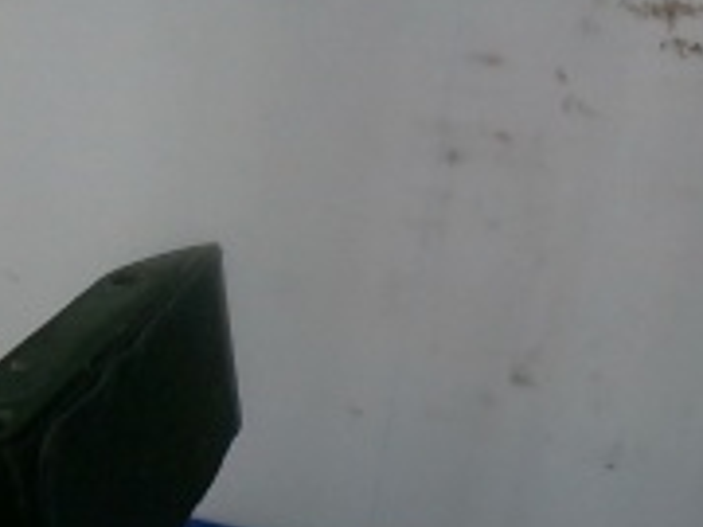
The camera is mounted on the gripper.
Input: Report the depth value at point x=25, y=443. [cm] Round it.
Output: 7 cm
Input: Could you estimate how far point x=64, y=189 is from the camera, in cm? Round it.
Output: 30 cm
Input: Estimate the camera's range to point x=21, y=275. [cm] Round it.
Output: 32 cm
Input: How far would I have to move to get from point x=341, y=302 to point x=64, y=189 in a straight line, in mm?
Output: 101 mm
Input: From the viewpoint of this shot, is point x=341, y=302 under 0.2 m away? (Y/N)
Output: N
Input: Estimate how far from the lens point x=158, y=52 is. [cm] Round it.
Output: 28 cm
